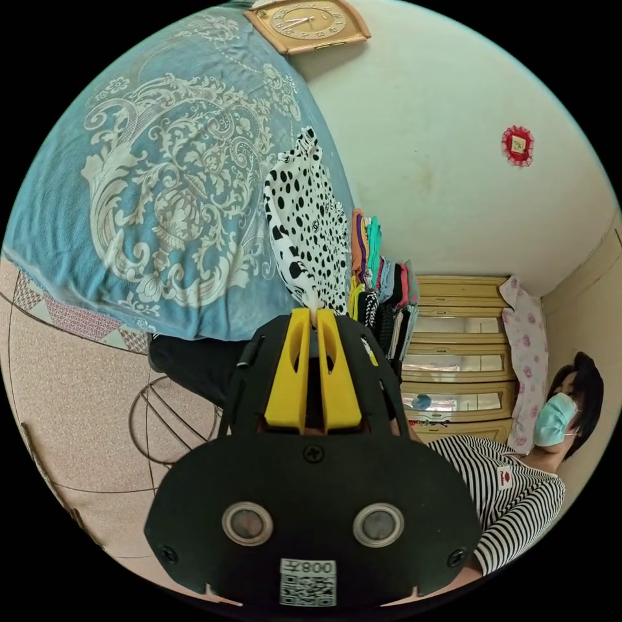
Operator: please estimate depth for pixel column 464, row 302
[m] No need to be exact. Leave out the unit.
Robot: 1.9
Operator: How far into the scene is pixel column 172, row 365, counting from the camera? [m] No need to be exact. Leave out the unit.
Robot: 0.4
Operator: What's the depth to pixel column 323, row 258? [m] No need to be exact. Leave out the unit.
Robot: 0.7
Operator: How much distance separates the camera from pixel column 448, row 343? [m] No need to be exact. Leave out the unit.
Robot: 1.9
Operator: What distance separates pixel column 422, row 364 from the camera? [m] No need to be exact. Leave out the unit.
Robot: 2.0
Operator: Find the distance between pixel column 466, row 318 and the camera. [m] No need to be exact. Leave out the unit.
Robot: 1.9
